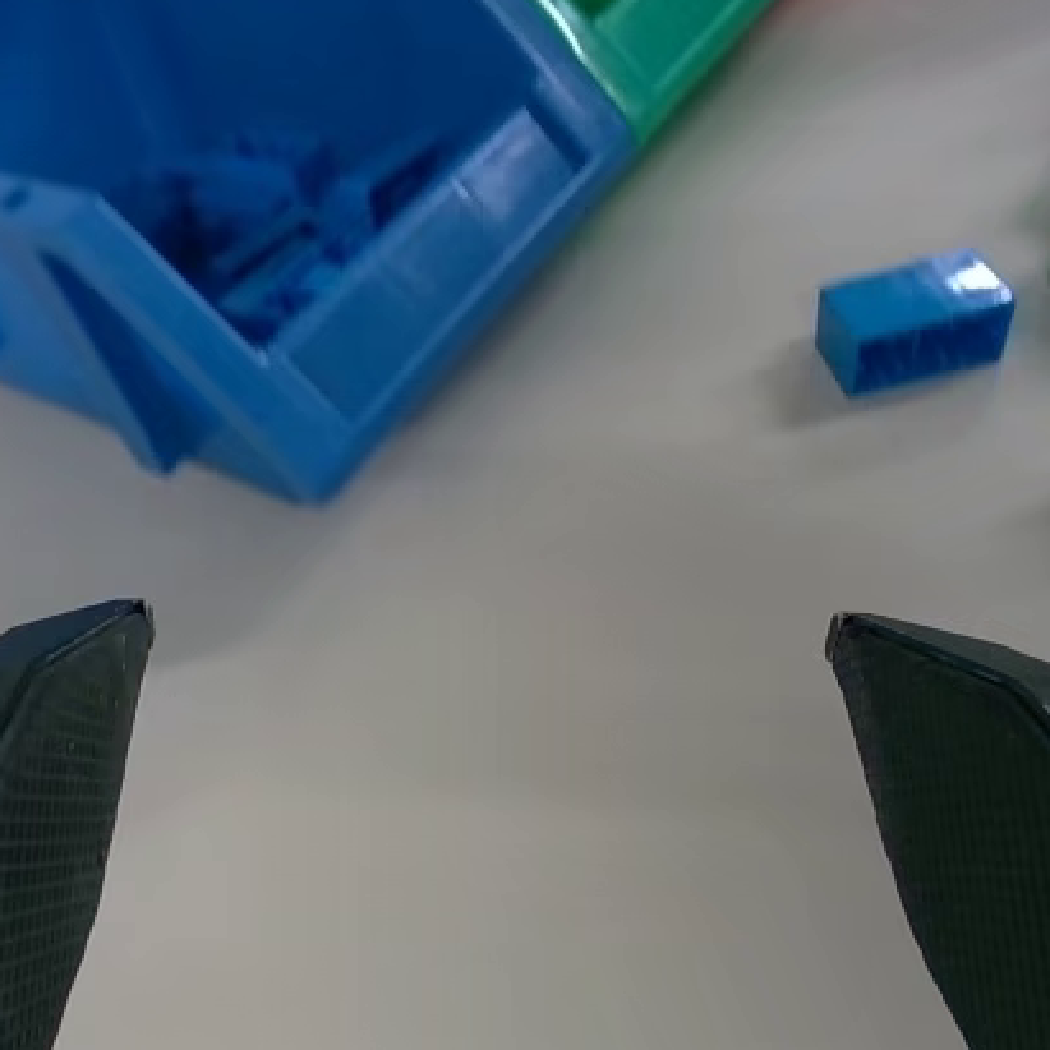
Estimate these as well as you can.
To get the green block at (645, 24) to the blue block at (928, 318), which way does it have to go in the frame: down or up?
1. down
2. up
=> 1
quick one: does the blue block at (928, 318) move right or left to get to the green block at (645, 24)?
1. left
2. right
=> 1
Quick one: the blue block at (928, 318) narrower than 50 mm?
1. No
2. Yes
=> 2
